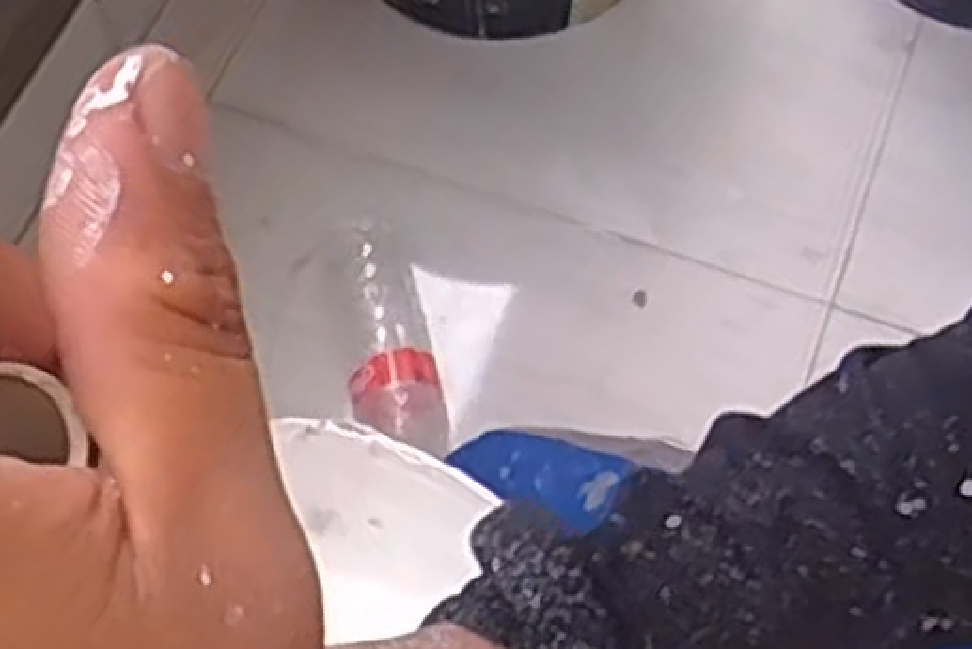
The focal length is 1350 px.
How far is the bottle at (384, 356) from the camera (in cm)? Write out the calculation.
Endpoints: (364, 226), (408, 446)
Real span ≈ 15.7 cm
Apparent span = sqrt((408 - 364)^2 + (446 - 226)^2) = 224 px
Depth = focal length * real span / apparent span = 1350 * 15.7 / 224 = 94.6 cm
